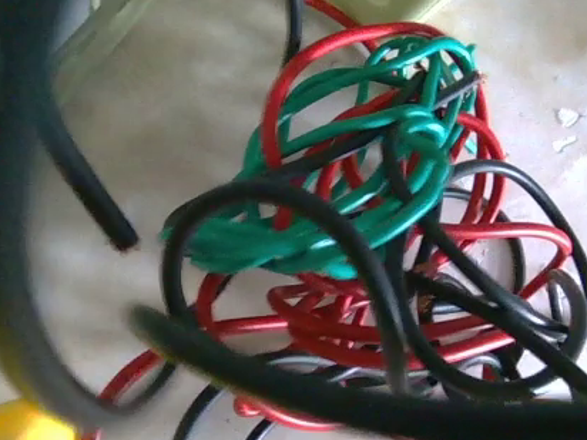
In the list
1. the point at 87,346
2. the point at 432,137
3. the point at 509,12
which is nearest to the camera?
the point at 432,137

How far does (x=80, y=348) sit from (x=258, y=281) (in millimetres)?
49

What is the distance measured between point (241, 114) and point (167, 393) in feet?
0.259

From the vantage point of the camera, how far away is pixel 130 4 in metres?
0.140

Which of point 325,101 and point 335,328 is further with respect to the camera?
point 325,101

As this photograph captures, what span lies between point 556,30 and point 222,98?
123mm

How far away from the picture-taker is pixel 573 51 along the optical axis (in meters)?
0.198

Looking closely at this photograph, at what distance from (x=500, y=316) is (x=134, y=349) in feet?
0.294

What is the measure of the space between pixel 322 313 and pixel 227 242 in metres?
0.031

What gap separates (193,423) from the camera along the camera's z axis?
0.142 m

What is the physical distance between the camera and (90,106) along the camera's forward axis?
0.492 ft

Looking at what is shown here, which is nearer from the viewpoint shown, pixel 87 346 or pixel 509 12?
pixel 87 346

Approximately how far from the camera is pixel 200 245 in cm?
10.8

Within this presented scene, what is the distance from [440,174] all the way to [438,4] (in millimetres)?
59

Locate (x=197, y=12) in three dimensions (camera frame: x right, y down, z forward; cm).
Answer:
(-2.8, -6.0, 16.2)

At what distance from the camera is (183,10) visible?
0.161m

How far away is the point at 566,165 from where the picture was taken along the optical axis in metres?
0.189

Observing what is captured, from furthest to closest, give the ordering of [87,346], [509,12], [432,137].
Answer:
[509,12]
[87,346]
[432,137]

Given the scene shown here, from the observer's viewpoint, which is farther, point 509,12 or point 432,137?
point 509,12

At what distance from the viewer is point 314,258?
10.4 cm

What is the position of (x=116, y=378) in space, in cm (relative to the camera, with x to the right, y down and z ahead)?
(-4.4, 3.9, 13.8)

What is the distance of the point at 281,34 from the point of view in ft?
0.553

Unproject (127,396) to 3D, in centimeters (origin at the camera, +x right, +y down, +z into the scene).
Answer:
(-4.2, 4.5, 14.1)
